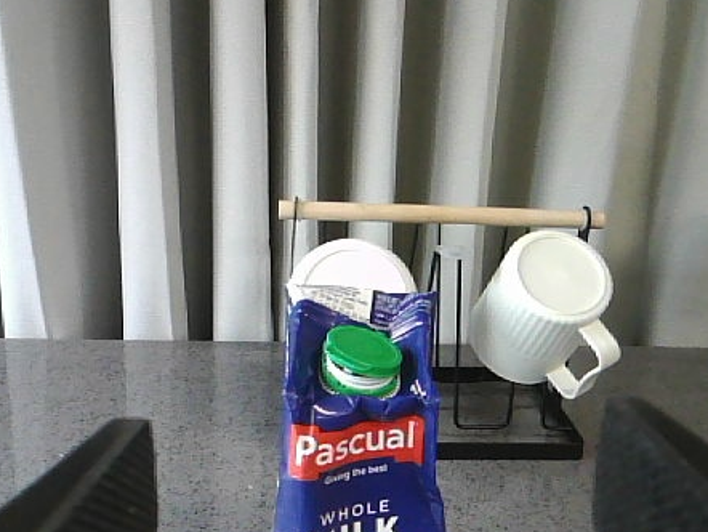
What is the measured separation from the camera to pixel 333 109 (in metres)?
0.723

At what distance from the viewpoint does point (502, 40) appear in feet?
2.247

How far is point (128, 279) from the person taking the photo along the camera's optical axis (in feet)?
2.455

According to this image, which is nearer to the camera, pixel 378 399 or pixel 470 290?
pixel 378 399

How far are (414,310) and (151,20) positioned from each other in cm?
44.9

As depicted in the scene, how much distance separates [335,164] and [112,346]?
26.6 cm

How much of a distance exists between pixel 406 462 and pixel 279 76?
1.552ft

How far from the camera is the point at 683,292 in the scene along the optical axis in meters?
0.796

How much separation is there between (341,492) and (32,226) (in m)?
0.519

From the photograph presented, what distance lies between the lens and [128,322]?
2.505ft

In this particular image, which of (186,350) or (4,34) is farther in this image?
(186,350)

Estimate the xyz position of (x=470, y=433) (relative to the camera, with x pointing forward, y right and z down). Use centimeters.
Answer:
(60.3, 8.9, 12.8)

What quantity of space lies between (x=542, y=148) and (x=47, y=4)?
0.455m

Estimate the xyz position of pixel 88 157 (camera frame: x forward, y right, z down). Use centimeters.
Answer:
(73.6, -24.1, -9.9)

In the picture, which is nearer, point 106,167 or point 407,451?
point 407,451

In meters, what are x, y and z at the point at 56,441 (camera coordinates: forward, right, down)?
(0.590, -0.215, 0.128)

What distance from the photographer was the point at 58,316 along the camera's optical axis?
0.755 metres

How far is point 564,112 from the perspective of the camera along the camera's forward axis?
722 millimetres

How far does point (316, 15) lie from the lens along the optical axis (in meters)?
0.673

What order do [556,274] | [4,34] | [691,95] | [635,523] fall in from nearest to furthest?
1. [635,523]
2. [556,274]
3. [4,34]
4. [691,95]

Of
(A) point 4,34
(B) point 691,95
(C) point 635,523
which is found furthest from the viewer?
(B) point 691,95

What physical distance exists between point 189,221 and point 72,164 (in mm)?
113

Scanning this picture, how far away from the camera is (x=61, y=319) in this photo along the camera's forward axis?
0.757m
